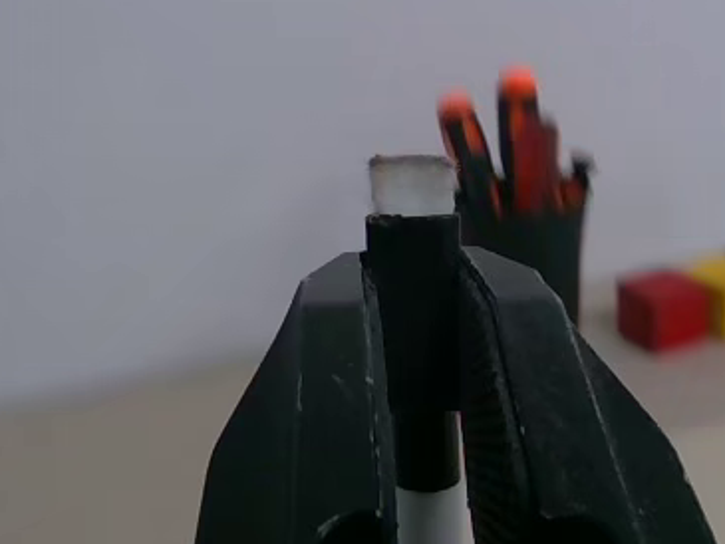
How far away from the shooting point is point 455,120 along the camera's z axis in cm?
48.7

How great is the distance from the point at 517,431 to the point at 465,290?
0.025m

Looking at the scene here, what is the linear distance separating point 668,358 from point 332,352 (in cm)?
48.8

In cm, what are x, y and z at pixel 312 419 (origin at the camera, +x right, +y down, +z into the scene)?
(-0.4, 1.2, 6.7)

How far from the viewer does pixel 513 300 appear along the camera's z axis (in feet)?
0.264

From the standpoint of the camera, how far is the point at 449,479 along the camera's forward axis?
10.2cm

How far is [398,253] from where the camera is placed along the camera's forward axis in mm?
93

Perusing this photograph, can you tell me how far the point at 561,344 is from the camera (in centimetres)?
7.4

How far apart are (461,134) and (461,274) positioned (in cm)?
40.4

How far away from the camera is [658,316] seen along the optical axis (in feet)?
1.694

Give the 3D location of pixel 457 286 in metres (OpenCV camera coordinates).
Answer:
(0.011, 0.002, 0.093)

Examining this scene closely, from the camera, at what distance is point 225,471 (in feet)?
0.216

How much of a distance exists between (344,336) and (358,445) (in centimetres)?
1.3

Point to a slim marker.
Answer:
(414, 304)

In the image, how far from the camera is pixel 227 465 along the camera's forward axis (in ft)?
0.216
